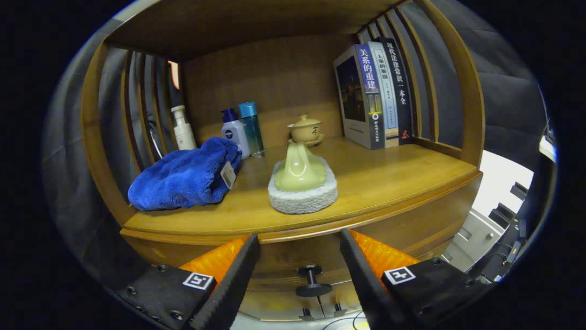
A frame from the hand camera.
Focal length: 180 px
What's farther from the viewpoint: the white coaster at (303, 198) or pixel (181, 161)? Pixel (181, 161) is more distant.
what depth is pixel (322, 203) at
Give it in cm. Looks like 17.4 cm.
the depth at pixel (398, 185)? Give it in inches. 7.3 in.
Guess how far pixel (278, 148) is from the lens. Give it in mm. Roughly 479 mm.
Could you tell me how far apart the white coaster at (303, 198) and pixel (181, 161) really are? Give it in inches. About 8.8 in, straight-line.
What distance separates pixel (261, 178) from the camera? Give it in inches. Approximately 11.4 in.
